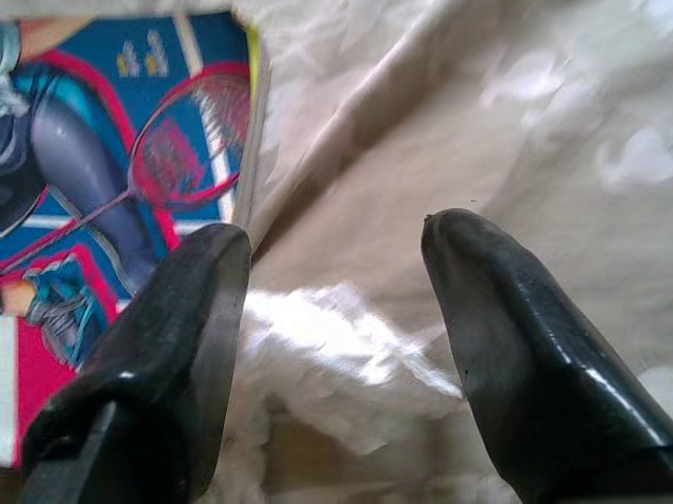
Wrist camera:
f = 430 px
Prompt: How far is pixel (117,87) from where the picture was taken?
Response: approximately 6in

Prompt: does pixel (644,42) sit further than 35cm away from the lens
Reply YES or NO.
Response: NO

